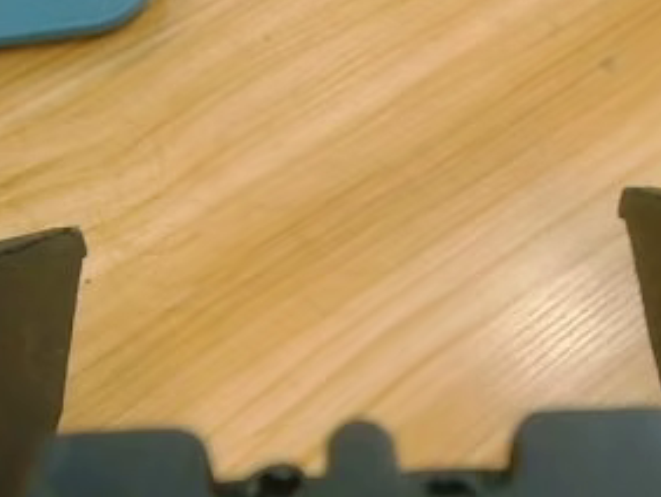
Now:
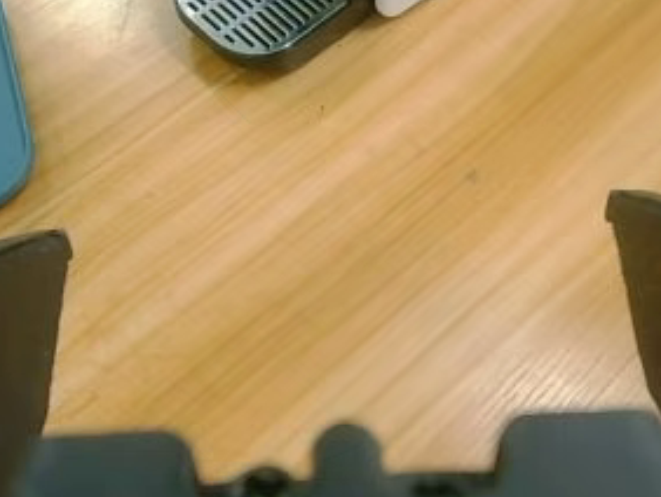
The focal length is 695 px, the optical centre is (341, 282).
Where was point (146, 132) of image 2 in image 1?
out of view
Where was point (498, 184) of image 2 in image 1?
[633, 75]
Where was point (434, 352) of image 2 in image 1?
[540, 241]
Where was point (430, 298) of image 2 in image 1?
[543, 186]
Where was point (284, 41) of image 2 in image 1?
out of view
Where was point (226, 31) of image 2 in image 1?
out of view
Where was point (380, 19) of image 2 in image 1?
out of view
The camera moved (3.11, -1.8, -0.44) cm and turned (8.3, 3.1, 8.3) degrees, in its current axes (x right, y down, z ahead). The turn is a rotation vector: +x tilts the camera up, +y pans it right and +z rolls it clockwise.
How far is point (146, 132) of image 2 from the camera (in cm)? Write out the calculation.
Match in image 1: out of view, so can't triangulate
Depth ≈ 38.3 cm
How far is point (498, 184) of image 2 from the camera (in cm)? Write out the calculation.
Match in image 1: (633, 75)
Lens distortion: small
Without the rotation = (633, 75) rotated by (-8.3, -3.1, -8.3) degrees = (557, 149)
Disparity in x = 557 − 498 = 59 px
Pixels from centre = 557 − 341 = 216 px
Depth = (focal length × move right − pixels from centre × move ahead) ÷ disparity = (695 × 3.11 − 216 × (-0.44)) ÷ 59 = (2161.45 − (-95.04)) ÷ 59 = 2256.49 ÷ 59 = 38.2 cm
